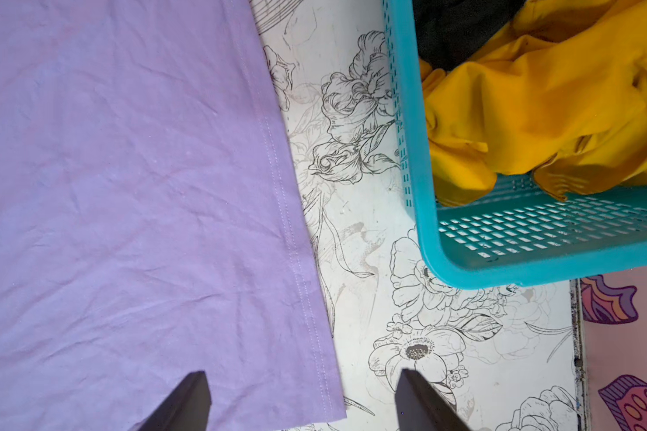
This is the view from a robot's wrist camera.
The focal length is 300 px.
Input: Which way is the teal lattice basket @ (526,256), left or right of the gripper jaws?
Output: Right.
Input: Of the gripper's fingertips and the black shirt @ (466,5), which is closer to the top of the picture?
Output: The black shirt @ (466,5) is closer to the top edge than the gripper's fingertips.
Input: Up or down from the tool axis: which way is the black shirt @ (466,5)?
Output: For pointing at the black shirt @ (466,5), the required vertical shift in the gripper's own frame is up.
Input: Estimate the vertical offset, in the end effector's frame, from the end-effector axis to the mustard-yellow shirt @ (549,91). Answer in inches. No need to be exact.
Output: For the arm to point straight at the mustard-yellow shirt @ (549,91), its up/down shift in the tool frame is 3 inches up.
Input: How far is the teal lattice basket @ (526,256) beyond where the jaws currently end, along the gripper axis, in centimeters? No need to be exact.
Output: The teal lattice basket @ (526,256) is 11 centimeters ahead.
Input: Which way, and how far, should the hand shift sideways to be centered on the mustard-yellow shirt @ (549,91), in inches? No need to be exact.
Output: For the mustard-yellow shirt @ (549,91): 6 inches right.
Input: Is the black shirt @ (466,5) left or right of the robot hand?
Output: That's right.
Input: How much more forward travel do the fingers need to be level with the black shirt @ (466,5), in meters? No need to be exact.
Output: Around 0.19 meters forward.
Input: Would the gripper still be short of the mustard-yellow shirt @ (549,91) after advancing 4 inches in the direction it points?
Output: Yep.
